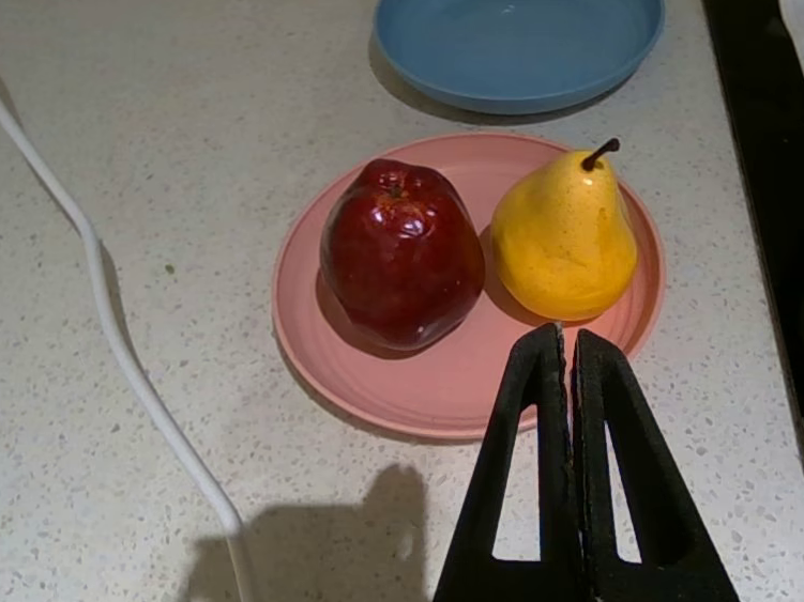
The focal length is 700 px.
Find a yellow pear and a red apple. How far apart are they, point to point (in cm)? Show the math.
Yellow pear: at (563, 240), depth: about 29.8 cm
Red apple: at (400, 253), depth: about 28.2 cm
Offset across the image: about 6.8 cm
Depth offset = 29.8 - 28.2 = 1.6 cm
Distance = sqrt(offset across the image^2 + depth offset^2) = sqrt(6.8^2 + 1.6^2) = 7.0 cm
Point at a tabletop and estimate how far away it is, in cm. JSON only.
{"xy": [18, 440], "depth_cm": 33.1}
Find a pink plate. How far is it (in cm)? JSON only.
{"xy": [446, 391], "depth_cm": 32.8}
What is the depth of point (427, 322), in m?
0.306
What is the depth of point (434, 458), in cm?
31.7
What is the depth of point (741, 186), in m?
0.404
